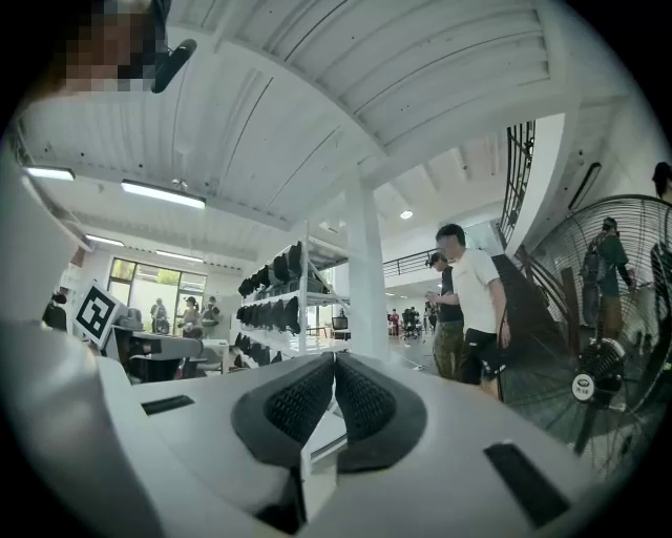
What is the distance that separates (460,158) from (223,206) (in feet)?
21.545

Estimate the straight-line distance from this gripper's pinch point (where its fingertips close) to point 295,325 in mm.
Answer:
970

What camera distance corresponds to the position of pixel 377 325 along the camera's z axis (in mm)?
1168

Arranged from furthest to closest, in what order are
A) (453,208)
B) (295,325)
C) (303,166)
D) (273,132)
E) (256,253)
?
(453,208) → (256,253) → (303,166) → (273,132) → (295,325)

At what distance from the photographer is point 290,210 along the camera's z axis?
7.574 ft

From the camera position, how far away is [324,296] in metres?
1.247

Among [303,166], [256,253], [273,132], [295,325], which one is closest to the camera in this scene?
[295,325]

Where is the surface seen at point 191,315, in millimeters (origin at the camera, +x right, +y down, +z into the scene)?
(-2724, 852, 2286)

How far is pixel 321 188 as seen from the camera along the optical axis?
1.937 metres

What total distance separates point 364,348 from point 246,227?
2897 mm

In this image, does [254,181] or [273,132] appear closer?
[273,132]

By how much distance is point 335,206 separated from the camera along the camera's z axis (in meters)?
1.932

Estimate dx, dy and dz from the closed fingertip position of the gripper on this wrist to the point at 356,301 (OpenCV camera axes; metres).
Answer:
(0.168, 0.198, 1.163)

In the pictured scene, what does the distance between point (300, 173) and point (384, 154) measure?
0.971 metres

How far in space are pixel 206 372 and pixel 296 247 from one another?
238.5 cm

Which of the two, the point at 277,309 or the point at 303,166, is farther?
the point at 303,166

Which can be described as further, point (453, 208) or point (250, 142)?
point (453, 208)

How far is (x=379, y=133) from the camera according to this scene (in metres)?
1.212

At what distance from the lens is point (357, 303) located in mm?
1256

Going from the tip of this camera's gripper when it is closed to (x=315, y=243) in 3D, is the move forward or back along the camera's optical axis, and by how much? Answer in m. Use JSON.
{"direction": "forward", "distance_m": 1.173}

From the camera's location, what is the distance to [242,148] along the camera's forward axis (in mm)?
1242

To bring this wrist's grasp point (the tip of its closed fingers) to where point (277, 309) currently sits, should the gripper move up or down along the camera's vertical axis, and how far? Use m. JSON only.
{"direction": "down", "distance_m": 0.270}

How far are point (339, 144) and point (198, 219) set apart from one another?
2706mm

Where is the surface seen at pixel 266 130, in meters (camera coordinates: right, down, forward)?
(-0.658, -1.301, 1.114)

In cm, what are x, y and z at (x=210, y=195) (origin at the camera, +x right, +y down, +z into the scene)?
(-176.5, -104.2, 174.2)

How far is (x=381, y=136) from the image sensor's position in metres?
1.235

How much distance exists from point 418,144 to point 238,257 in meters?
4.048
